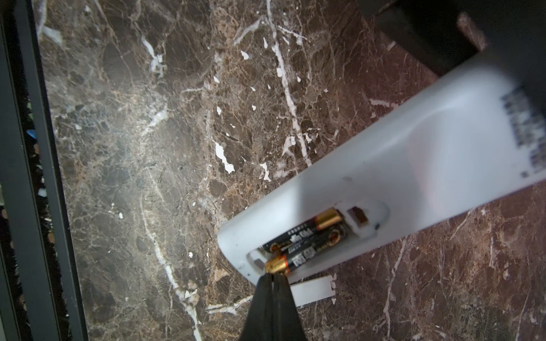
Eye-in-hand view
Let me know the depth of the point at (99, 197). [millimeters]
171 millimeters
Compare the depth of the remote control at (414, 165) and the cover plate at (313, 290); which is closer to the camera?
the remote control
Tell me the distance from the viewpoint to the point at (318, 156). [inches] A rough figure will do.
8 inches
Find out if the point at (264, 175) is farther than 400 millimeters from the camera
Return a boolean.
false
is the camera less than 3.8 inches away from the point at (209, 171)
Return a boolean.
false
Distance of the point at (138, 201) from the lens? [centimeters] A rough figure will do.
18 centimeters
